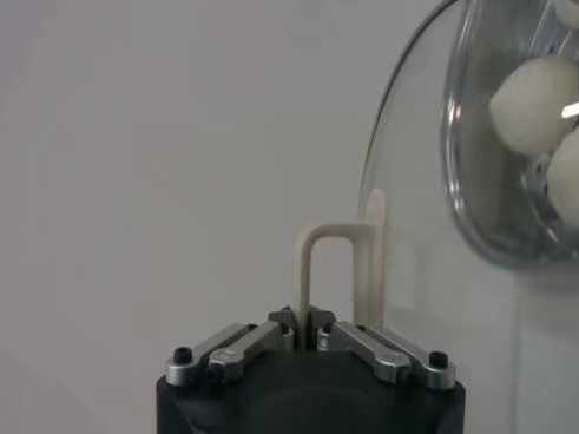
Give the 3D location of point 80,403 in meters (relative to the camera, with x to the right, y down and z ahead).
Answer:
(-0.299, 0.267, 0.543)

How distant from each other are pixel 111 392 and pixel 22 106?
0.44 m

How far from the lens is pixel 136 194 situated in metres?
0.57

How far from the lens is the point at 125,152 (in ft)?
1.88

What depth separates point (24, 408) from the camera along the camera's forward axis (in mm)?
540

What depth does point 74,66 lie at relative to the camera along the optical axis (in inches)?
22.85

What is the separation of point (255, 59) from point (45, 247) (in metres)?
0.41

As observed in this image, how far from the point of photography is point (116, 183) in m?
0.57

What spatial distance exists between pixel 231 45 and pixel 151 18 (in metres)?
0.13

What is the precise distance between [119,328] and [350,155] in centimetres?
42.1

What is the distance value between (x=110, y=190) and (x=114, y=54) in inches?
8.10

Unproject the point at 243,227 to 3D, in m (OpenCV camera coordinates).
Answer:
(-0.068, 0.015, 0.570)

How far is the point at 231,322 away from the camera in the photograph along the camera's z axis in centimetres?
56.0

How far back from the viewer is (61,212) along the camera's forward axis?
0.56 meters

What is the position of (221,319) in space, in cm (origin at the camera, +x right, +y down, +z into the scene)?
(-10.0, 14.8, 56.0)

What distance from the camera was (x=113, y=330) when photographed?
1.810ft

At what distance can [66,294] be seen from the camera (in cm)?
55.3

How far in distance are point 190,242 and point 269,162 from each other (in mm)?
165
